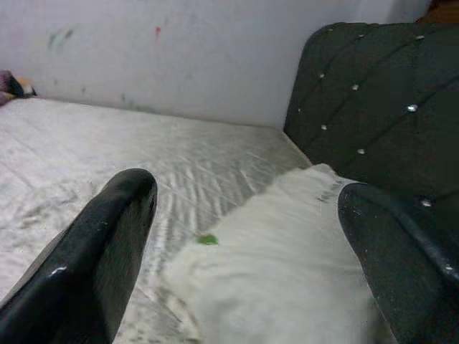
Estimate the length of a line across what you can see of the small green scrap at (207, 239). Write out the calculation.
Real size ~ 4.0 cm
Edges: (196, 239), (217, 239)
Apparent size = 217 - 196 = 21 px
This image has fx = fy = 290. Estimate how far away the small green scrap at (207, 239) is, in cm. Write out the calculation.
Distance = focal length * real size / apparent size = 290 * 4.0 / 21 = 55.2 cm
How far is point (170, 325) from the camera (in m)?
0.488
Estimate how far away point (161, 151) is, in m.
1.092
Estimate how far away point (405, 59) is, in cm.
80.5
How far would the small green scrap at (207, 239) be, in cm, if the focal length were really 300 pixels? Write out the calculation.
Distance = focal length * real size / apparent size = 300 * 4.0 / 21 = 57.1 cm
